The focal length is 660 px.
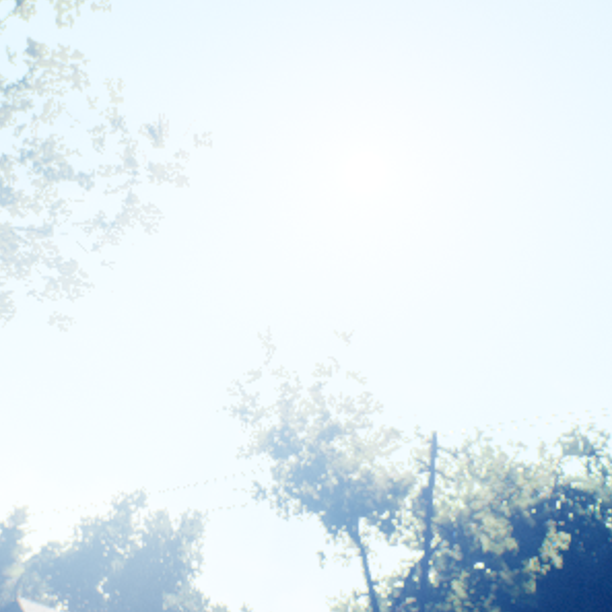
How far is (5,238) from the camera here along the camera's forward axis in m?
19.6

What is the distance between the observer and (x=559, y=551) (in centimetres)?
5365

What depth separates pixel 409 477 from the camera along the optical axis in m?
30.2

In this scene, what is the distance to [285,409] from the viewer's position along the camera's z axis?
33420 mm

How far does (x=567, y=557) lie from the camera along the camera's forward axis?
177 ft

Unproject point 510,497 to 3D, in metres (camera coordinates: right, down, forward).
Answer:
(9.21, 9.17, 34.15)

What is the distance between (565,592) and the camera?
53968mm

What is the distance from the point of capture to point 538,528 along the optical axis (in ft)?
176

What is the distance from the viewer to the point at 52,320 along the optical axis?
73.2 feet

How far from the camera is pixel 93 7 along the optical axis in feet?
68.5

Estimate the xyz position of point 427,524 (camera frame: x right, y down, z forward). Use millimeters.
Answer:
(3468, 6796, 21692)

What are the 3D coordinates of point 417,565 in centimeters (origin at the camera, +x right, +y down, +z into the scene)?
(453, 1161, 3109)
